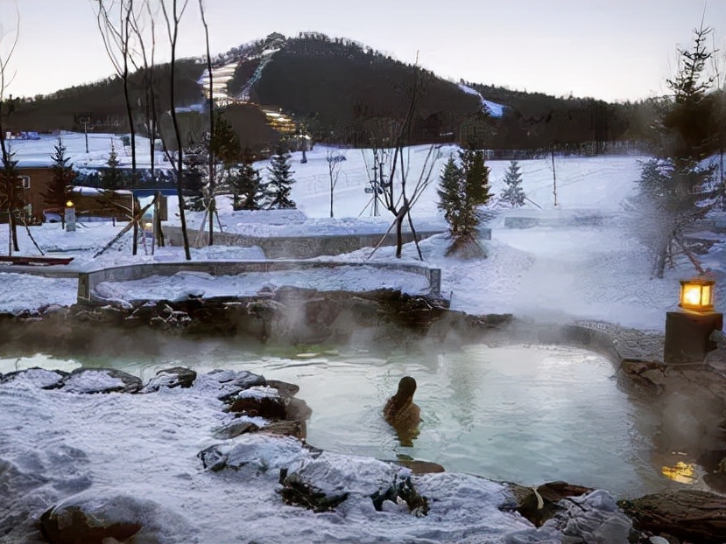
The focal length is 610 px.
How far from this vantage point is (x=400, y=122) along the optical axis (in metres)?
13.1

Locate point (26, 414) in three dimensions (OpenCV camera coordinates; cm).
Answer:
(-193, 82, 344)

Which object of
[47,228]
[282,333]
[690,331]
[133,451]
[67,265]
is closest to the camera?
[133,451]

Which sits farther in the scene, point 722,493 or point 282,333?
point 282,333

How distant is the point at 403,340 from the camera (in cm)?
707

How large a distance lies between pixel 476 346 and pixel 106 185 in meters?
10.9

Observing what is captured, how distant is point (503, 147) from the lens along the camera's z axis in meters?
27.4

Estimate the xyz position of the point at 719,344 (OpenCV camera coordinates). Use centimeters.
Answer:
(288, 58, 510)

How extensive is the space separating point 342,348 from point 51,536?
4.56 metres

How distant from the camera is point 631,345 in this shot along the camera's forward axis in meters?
6.19

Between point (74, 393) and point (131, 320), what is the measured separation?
3.05m

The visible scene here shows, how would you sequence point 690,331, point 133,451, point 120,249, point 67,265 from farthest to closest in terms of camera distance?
point 120,249 → point 67,265 → point 690,331 → point 133,451

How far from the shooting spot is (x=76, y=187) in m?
21.4

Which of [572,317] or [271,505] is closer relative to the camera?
[271,505]

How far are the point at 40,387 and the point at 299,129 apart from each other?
21038 millimetres

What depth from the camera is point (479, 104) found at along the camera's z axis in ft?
64.4

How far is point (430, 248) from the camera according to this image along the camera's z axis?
12.1 metres

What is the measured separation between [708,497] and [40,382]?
161 inches

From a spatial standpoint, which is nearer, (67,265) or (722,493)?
(722,493)

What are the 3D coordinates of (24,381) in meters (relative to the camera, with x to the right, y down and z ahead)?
(-2.36, 0.77, 4.18)

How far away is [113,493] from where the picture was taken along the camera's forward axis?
2.45 m

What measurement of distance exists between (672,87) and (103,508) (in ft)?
35.7

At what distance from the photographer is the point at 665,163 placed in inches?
427
